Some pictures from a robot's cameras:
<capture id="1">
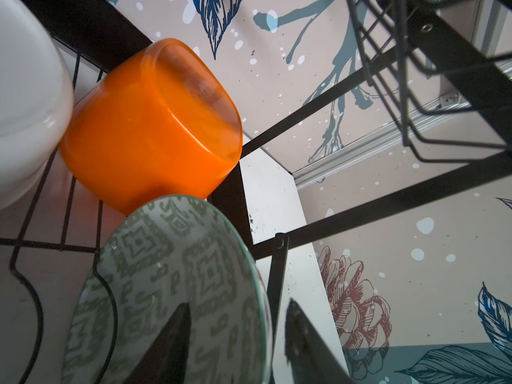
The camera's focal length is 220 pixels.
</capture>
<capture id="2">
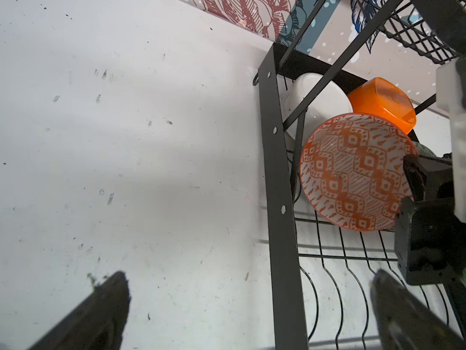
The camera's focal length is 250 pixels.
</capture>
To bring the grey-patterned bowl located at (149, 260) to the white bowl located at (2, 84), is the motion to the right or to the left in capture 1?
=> left
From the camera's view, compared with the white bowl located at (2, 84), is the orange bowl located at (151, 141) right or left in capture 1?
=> right
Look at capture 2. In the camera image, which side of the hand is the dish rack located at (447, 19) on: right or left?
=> right
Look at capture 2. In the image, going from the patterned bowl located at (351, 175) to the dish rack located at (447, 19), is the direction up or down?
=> up
